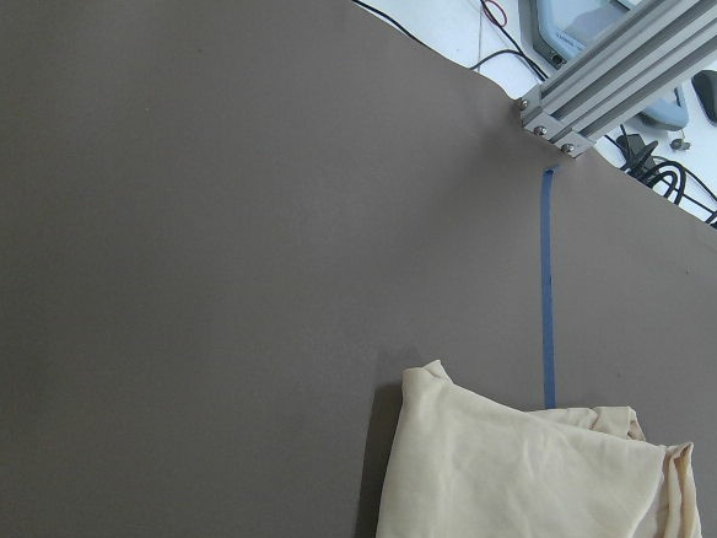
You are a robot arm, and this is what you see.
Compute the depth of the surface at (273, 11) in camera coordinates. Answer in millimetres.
382

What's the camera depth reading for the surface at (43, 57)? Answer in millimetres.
288

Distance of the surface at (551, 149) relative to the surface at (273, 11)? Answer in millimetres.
253

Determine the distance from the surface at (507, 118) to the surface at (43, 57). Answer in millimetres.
334

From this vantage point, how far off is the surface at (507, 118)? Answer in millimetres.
470

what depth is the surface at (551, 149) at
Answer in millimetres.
485

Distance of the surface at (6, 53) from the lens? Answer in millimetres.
279

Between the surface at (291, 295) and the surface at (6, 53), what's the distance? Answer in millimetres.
181

